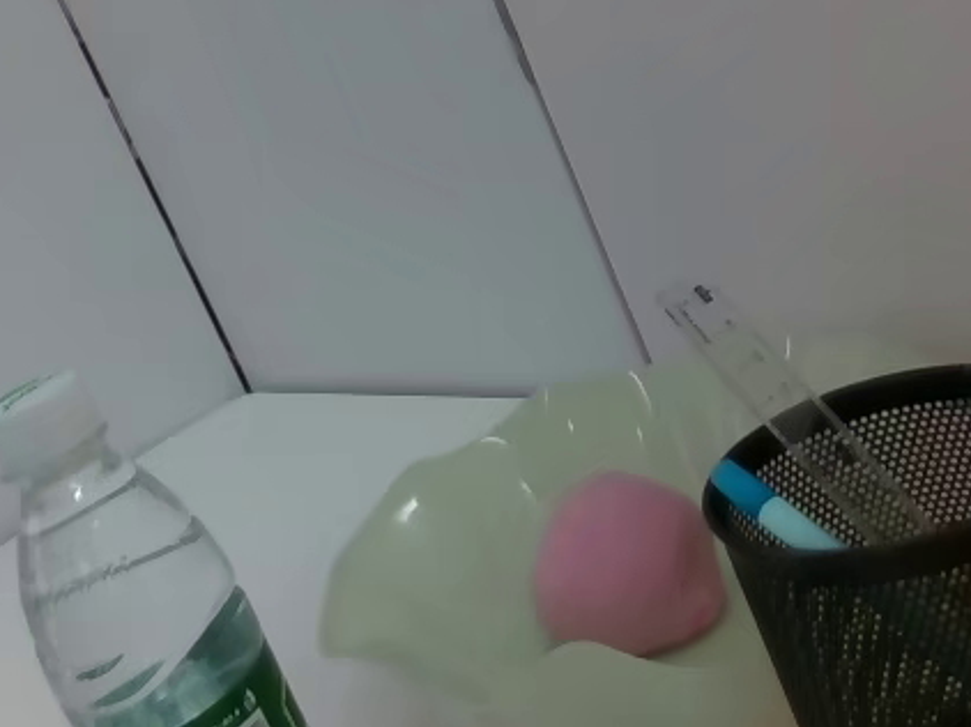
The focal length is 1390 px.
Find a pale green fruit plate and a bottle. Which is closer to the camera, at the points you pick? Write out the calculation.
Pale green fruit plate: at (431, 599), depth ≈ 50.5 cm
Bottle: at (159, 666), depth ≈ 37.9 cm
Depths: 37.9 < 50.5
Closer to the camera: bottle
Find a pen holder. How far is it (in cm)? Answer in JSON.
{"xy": [910, 645], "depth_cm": 29.1}
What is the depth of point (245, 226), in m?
0.904
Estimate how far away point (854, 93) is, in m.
0.518
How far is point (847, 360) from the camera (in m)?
0.571
